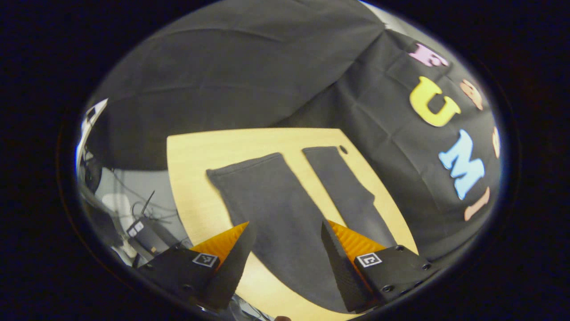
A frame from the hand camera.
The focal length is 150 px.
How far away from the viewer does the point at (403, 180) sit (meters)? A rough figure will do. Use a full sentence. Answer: From where the picture was taken, the point at (403, 180) is about 0.61 m away.
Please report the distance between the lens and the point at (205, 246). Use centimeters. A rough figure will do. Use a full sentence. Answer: The distance between the lens and the point at (205, 246) is 8 cm.
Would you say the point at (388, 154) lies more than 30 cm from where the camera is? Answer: yes
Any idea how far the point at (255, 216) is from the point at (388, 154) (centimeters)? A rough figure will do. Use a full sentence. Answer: The Euclidean distance from the point at (255, 216) to the point at (388, 154) measures 80 cm.
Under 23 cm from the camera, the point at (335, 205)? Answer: no
